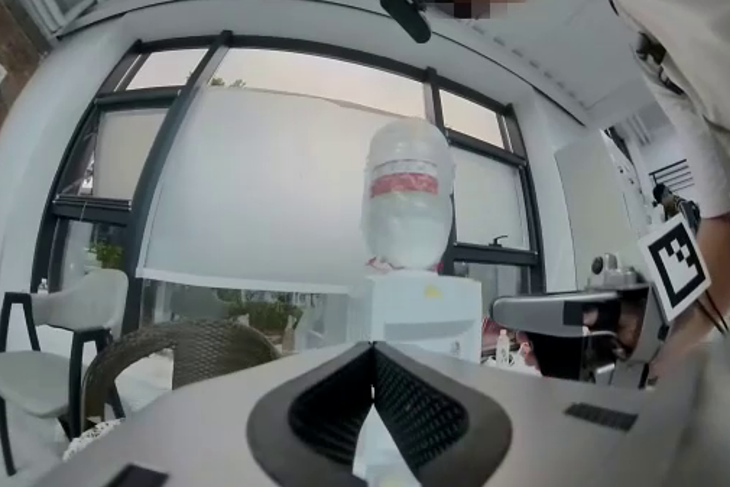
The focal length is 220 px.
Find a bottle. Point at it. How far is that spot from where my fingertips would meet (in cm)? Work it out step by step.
Where the fingertips would meet: at (384, 336), depth ~ 11.0 cm
Bottle: at (409, 166), depth ~ 56.9 cm
Forward = object depth - fingertip depth = 56.9 - 11.0 = 45.9 cm
Right of the fingertips ~ 10.2 cm
Down from the fingertips ~ -24.5 cm
Straight-line distance = sqrt(forward**2 + right**2 + down**2) = sqrt(45.9**2 + 10.2**2 + (-24.5)**2) = 53.0 cm
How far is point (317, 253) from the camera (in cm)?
106.5
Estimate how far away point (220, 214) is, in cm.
95.9
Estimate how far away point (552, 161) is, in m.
1.349
